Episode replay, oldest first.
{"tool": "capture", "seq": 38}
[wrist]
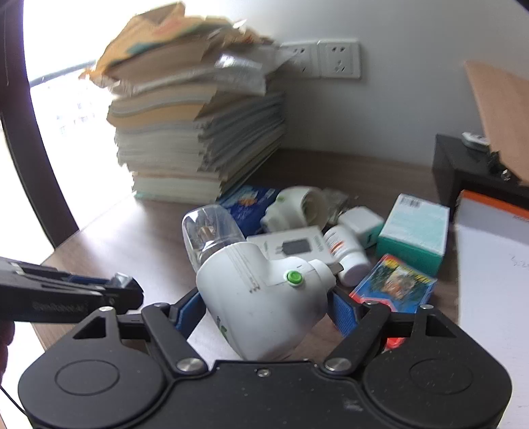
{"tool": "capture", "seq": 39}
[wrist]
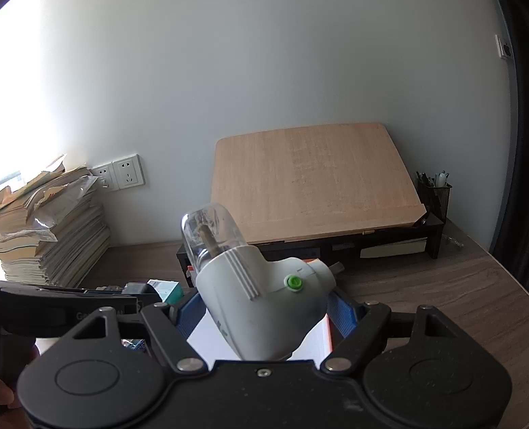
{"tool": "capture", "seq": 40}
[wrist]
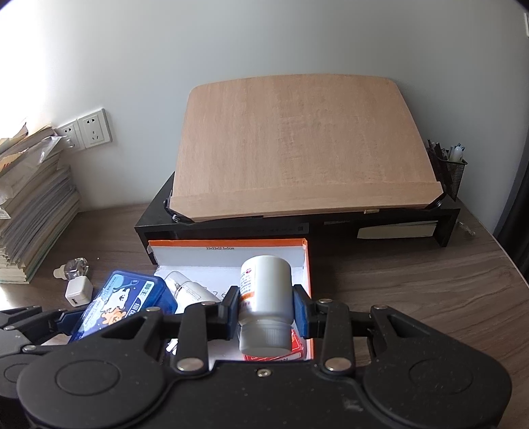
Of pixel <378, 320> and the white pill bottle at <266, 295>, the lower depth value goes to pixel <378, 320>.
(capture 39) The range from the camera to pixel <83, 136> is fifty-six centimetres.
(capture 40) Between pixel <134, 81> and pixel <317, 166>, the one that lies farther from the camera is pixel <134, 81>.
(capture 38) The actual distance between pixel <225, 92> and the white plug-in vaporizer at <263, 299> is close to thirty centimetres.
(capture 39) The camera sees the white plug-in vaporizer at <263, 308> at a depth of ten centimetres.
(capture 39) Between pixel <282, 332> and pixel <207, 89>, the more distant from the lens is pixel <207, 89>.
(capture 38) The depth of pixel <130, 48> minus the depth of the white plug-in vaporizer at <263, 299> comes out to sixteen centimetres.
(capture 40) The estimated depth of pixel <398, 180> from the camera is thirty-two centimetres.
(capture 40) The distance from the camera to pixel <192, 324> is seven centimetres.
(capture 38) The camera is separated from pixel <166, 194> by forty-one centimetres.
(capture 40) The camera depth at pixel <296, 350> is twenty-two centimetres.
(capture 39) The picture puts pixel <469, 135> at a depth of fifty centimetres.
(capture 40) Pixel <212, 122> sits thirty-eight centimetres from the camera.
